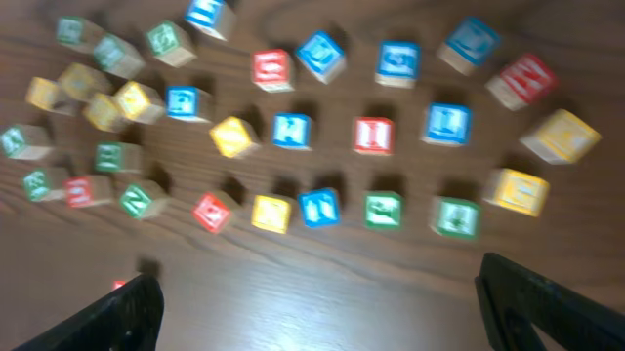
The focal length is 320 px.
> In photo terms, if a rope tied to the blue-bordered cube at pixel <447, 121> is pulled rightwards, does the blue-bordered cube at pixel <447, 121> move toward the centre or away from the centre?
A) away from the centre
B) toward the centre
A) away from the centre
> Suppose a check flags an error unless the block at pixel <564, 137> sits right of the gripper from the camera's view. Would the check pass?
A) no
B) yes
B) yes
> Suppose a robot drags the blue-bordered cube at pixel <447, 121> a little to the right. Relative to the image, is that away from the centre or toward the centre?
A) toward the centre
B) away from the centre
B) away from the centre
